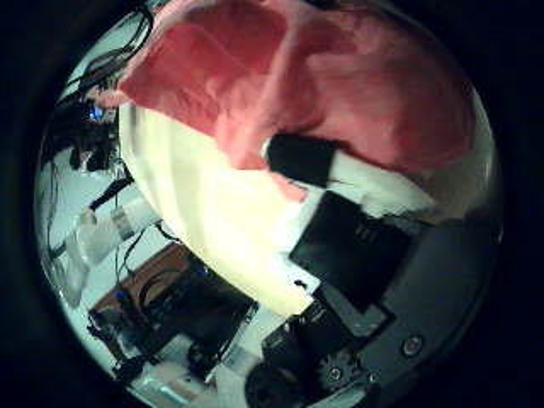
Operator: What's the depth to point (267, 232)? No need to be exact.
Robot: From the viewpoint of this photo, point (267, 232) is 9 centimetres away.
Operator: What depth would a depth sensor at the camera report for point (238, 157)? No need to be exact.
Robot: In camera coordinates, point (238, 157) has a depth of 7 centimetres.
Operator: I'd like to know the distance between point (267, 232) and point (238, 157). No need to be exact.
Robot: Point (267, 232) and point (238, 157) sit about 5 centimetres from each other.
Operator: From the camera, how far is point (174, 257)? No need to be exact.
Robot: The camera is separated from point (174, 257) by 119 centimetres.
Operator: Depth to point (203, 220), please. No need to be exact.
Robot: In this image, the depth of point (203, 220) is roughly 13 centimetres.
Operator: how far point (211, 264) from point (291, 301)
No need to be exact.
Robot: The distance of point (211, 264) from point (291, 301) is about 13 centimetres.
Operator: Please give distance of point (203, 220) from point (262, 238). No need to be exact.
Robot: The 3D distance between point (203, 220) and point (262, 238) comes to 8 centimetres.
